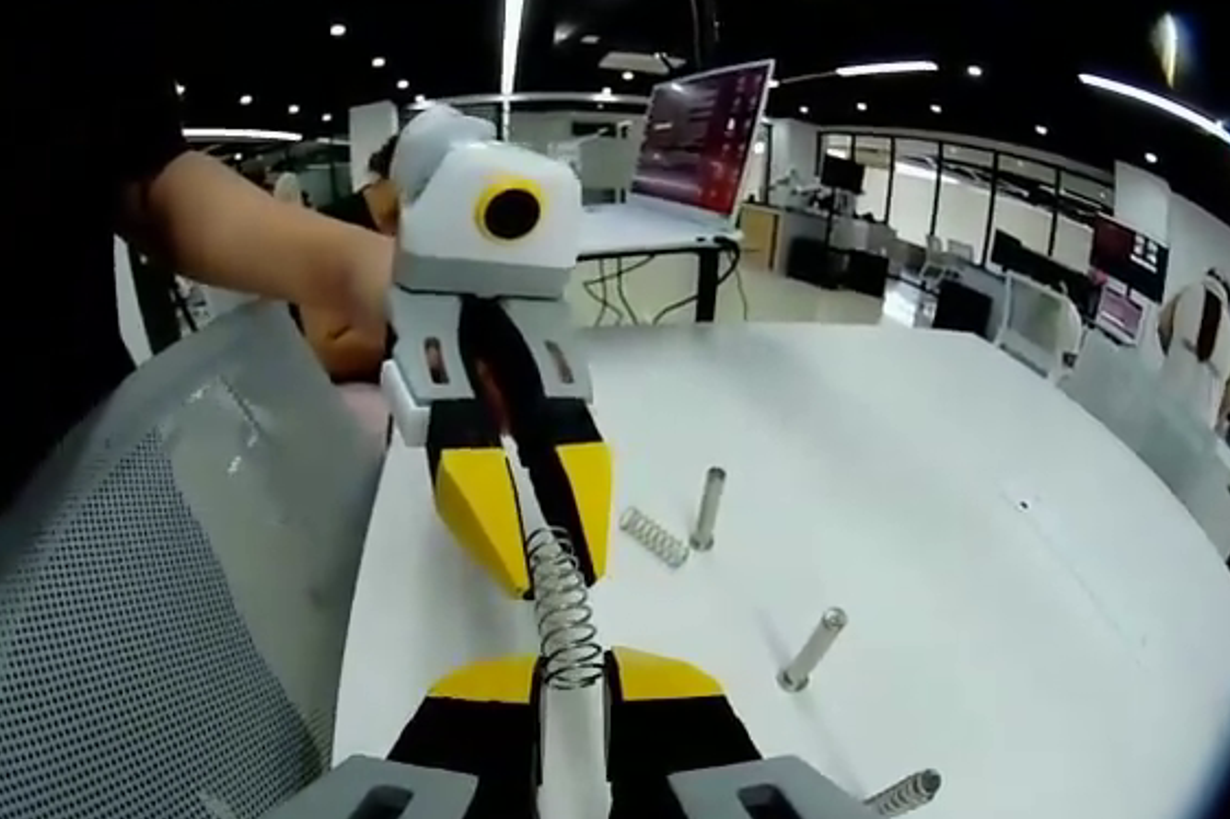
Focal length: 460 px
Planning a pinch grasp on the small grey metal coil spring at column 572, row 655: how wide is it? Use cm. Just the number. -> 1.5
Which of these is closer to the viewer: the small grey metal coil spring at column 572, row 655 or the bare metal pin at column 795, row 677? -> small grey metal coil spring
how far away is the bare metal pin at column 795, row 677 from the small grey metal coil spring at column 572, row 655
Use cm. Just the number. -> 15.2
